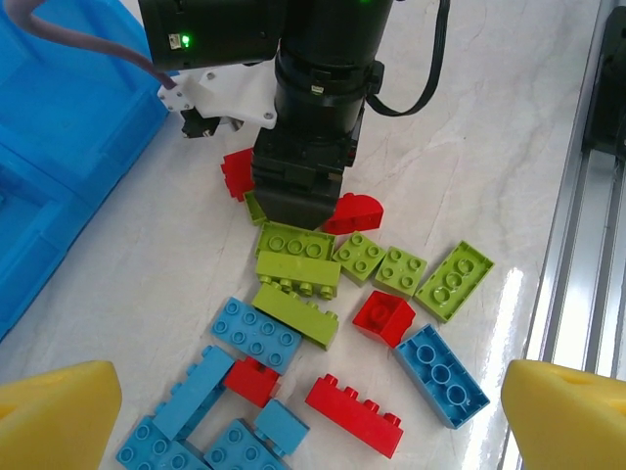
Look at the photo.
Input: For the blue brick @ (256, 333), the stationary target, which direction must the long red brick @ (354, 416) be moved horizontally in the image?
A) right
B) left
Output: B) left
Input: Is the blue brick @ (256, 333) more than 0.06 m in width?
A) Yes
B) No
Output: B) No
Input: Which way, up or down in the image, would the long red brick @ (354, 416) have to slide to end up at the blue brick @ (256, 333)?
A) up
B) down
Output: A) up
